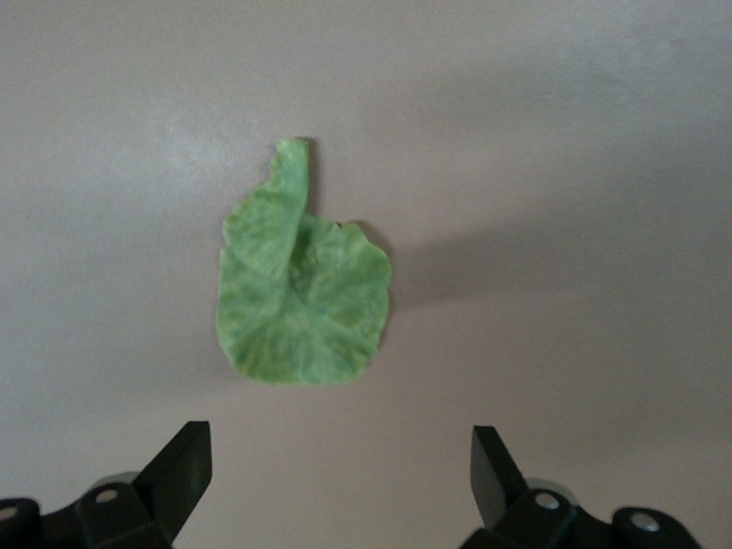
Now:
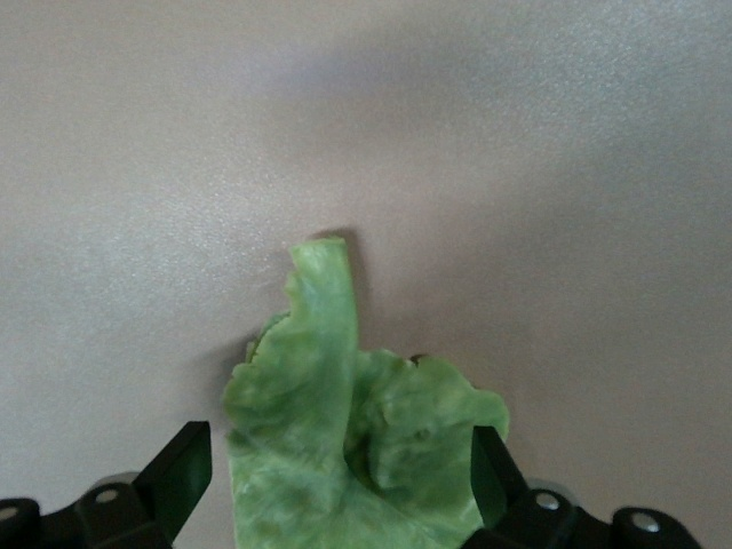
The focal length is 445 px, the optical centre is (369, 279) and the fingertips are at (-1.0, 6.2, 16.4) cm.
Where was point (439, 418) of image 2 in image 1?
[348, 262]
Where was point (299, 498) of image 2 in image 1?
[258, 300]
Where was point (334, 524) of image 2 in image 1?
[277, 320]
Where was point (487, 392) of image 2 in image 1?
[378, 250]
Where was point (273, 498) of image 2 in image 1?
[243, 298]
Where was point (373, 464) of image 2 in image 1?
[307, 287]
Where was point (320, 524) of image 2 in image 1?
[269, 318]
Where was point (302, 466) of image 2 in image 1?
[263, 278]
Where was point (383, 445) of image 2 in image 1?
[314, 275]
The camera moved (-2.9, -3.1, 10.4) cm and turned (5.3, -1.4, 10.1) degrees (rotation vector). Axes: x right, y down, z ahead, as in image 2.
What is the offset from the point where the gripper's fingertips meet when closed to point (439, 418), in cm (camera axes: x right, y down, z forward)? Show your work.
Match in image 1: (348, 262)
Lens distortion: small
With the camera's turn undone = (348, 262) rotated by (-5.3, 1.4, -10.1) degrees = (360, 306)
Parallax in y = 306 - 418 = -112 px
Pixels from centre = 306 - 279 = 27 px
Depth = (focal length * move down - pixels from centre * move ahead) / parallax = (445 * (-3.1) - 27 * 10.4) / (-112) = (-1379.5 - 280.8) / (-112) = -1660.3 / (-112) = 14.8 cm
Right of the camera = (x - centre x) * depth / focal length = (439 - 369) * 14.8 / 445 = 2.3 cm
Down from the camera = (y - centre y) * depth / focal length = (418 - 279) * 14.8 / 445 = 4.6 cm
From the fingertips = (right, down, depth) - fingertips = (2.3, 4.6, 14.8) - (-1.0, 6.2, 16.4) = (3.3, -1.6, -1.6) cm
Between the fingers? maybe
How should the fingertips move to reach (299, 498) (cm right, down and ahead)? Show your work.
Match in image 1: (258, 300)
Lens distortion: small
With the camera's turn undone = (258, 300) rotated by (-5.3, 1.4, -10.1) degrees = (277, 359)
Parallax in y = 359 - 498 = -139 px
Pixels from centre = 359 - 279 = 80 px
Depth = (focal length * move down - pixels from centre * move ahead) / parallax = (445 * (-3.1) - 80 * 10.4) / (-139) = (-1379.5 - 832) / (-139) = -2211.5 / (-139) = 15.9 cm
Right of the camera = (x - centre x) * depth / focal length = (299 - 369) * 15.9 / 445 = -2.5 cm
Down from the camera = (y - centre y) * depth / focal length = (498 - 279) * 15.9 / 445 = 7.8 cm
From the fingertips = (right, down, depth) - fingertips = (-2.5, 7.8, 15.9) - (-1.0, 6.2, 16.4) = (-1.5, 1.6, -0.5) cm
Between the fingers? maybe
